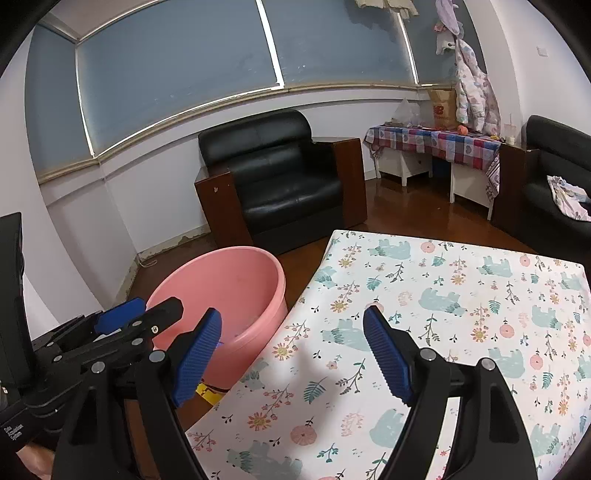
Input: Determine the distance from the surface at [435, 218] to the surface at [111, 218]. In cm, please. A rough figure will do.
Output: 229 cm
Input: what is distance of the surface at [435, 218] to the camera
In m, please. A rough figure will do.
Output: 1.27 m
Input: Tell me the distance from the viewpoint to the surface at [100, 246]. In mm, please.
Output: 1087 mm
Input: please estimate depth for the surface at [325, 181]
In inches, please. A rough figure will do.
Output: 47 in
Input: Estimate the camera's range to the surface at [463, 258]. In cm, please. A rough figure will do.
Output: 27 cm
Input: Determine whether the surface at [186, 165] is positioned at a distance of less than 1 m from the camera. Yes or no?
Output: No
